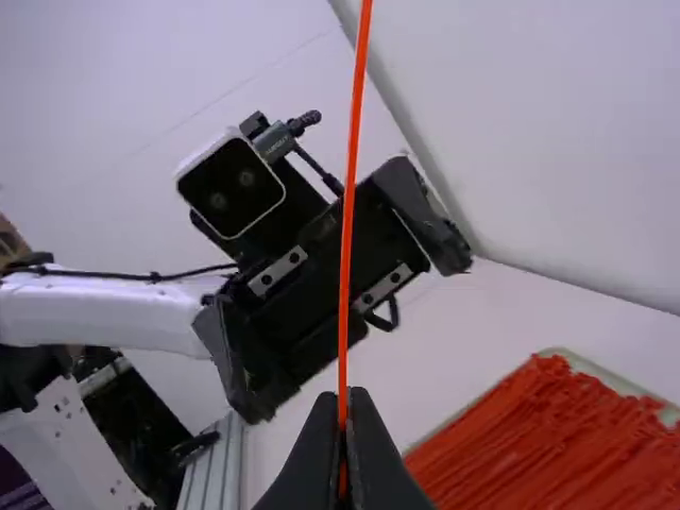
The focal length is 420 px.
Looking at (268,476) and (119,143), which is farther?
(119,143)

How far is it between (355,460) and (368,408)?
0.058ft

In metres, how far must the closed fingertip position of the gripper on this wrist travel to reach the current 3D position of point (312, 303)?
0.143

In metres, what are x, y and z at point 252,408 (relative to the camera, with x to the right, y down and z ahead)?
(-0.035, 0.058, 0.162)

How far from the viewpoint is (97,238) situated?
837 millimetres

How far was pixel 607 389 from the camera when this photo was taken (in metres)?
0.487

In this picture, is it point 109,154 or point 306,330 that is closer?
point 306,330

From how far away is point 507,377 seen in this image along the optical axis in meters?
0.587

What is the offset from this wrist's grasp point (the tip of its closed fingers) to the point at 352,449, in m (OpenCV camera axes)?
(0.001, -0.004, -0.028)

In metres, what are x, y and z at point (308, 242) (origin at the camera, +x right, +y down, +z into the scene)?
(-0.018, -0.009, 0.225)

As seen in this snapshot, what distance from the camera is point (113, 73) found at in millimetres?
793

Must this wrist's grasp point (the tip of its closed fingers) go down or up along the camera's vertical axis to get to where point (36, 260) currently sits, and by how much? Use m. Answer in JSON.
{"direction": "up", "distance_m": 0.034}

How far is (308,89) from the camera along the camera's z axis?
34.55 inches

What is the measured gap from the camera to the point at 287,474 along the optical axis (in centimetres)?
6.0

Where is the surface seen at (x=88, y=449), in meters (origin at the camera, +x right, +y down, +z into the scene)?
(-0.251, 0.189, 0.409)

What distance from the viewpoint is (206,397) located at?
3.052 feet

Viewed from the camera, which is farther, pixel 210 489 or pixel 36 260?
pixel 210 489

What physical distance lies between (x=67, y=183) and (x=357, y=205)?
0.811 m

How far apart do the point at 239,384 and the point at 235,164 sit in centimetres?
10.5

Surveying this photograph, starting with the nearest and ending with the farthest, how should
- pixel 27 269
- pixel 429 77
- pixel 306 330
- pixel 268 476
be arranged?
1. pixel 306 330
2. pixel 27 269
3. pixel 268 476
4. pixel 429 77

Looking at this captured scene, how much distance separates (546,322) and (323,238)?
565mm

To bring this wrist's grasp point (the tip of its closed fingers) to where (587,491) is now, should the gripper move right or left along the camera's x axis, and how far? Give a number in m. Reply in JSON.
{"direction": "right", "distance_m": 0.238}

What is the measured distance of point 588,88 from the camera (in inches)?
19.06

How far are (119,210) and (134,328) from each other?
0.606 m

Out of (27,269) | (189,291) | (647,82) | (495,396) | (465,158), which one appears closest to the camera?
(189,291)

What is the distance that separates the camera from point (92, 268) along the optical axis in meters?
0.843

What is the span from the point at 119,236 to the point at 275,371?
768mm
